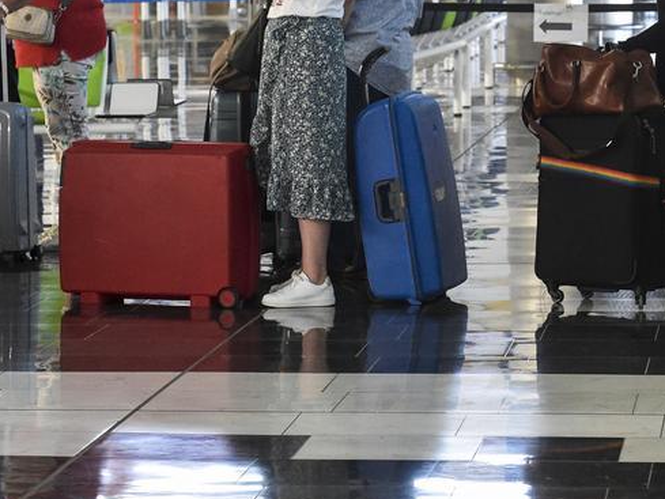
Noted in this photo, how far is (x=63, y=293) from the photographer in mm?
15738

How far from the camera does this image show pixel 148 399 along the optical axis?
12000mm

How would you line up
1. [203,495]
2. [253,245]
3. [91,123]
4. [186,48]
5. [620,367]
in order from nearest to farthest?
[203,495]
[620,367]
[253,245]
[91,123]
[186,48]

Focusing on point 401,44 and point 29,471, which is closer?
point 29,471

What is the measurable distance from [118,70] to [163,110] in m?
18.8

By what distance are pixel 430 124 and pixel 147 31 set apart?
37.2 meters

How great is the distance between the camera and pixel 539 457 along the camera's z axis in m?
10.4

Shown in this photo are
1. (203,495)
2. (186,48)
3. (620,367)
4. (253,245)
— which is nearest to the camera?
(203,495)

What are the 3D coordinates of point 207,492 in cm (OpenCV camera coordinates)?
(-27, 52, 985)

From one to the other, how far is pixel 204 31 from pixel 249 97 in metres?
35.1

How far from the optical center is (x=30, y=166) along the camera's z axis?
667 inches

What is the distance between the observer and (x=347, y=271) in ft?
53.7

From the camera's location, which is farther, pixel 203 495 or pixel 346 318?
pixel 346 318

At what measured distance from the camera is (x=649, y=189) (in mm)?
14417

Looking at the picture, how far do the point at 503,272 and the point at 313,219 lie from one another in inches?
81.1

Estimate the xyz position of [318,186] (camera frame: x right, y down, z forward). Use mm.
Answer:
(-43, -196, 14473)

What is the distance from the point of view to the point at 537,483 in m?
9.92

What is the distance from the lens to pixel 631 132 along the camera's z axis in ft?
46.9

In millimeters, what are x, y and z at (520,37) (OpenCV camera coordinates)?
(1643, -1858, 40436)

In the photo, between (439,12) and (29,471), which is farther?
(439,12)

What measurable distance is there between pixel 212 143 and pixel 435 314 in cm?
94

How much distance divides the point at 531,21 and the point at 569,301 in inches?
991

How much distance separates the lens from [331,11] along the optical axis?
1445 centimetres
